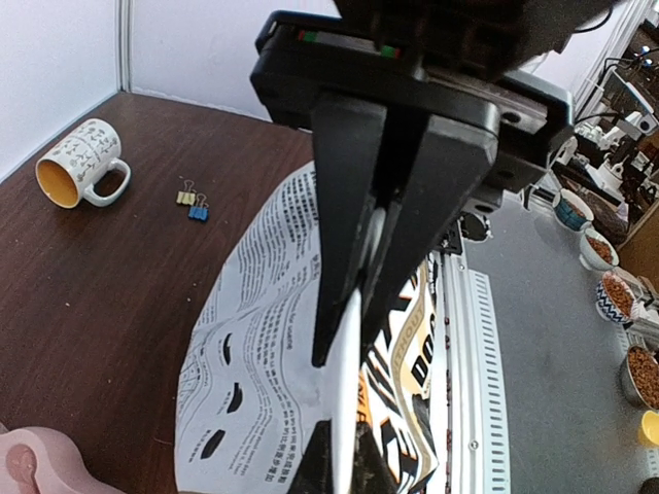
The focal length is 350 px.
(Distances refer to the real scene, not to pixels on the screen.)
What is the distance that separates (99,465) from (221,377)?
213 mm

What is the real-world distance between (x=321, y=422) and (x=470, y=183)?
74mm

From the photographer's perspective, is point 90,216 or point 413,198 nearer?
point 413,198

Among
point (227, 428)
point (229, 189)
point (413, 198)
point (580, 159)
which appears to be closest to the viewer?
point (413, 198)

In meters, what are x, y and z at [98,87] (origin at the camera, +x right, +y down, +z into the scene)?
(-0.545, -0.385, 0.592)

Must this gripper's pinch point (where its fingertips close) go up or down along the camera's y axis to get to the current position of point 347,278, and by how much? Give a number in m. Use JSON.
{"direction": "up", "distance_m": 0.047}

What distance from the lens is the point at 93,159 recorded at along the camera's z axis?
385 mm

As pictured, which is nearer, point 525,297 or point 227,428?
point 227,428

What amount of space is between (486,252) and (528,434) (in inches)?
12.47

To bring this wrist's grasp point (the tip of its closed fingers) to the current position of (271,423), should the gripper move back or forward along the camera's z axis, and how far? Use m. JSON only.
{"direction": "forward", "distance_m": 0.029}

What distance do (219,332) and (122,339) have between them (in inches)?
8.37

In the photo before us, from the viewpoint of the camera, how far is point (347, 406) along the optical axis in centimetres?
7.6

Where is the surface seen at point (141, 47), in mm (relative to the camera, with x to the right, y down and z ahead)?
(-460, -490, 618)

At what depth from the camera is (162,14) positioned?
0.564 meters

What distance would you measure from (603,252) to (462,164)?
0.766 m

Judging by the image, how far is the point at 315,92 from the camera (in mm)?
90

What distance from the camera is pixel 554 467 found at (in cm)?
32.6

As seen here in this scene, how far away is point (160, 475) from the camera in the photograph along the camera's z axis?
24.0cm

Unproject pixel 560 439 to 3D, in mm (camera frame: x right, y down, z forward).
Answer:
(296, 243, 354)

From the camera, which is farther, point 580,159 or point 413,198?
point 580,159

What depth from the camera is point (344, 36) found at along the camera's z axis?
0.085m

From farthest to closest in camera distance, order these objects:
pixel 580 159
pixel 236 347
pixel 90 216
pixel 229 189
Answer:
1. pixel 580 159
2. pixel 229 189
3. pixel 90 216
4. pixel 236 347

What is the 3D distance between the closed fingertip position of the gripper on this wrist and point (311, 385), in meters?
0.030

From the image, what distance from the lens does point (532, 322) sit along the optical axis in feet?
1.592

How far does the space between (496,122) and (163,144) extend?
1.981 ft

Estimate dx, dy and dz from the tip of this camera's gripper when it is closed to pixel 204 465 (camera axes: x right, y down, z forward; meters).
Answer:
(-0.055, 0.031, 0.023)

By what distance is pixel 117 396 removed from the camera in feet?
0.897
